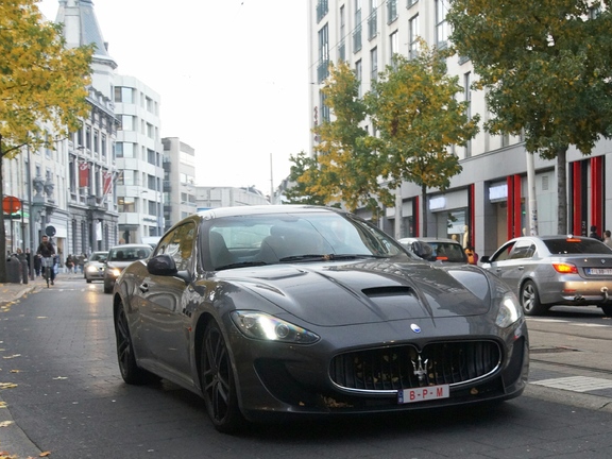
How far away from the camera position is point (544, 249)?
16.0 meters

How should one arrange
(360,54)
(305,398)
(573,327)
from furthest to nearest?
(360,54) → (573,327) → (305,398)

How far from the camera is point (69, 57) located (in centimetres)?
3213

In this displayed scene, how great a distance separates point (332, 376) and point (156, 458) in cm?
99

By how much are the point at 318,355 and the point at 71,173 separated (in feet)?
250

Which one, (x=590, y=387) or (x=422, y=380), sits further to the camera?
(x=590, y=387)

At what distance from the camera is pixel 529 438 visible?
16.2 feet

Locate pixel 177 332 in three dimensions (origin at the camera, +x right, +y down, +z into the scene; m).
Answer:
(-0.83, 0.66, 6.24)

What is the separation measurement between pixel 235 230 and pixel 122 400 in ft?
5.25

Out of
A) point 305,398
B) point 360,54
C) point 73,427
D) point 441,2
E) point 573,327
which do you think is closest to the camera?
point 305,398

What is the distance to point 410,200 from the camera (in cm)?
4642

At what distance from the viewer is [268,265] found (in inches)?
244

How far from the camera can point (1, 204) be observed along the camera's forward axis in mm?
33172

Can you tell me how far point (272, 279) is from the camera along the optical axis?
18.4 feet

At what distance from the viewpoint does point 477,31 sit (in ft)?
75.1

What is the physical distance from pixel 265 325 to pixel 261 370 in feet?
0.77

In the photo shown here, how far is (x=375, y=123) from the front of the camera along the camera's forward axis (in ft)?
113

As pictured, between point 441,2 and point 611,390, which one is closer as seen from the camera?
point 611,390

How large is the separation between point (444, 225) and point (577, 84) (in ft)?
70.3

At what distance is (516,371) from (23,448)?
9.15ft

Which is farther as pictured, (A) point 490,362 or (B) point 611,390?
(B) point 611,390

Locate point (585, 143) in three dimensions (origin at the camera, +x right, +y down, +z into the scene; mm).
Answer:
(6698, -2046, 22986)

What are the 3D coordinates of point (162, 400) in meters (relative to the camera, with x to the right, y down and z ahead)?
(-1.05, 1.24, 6.99)
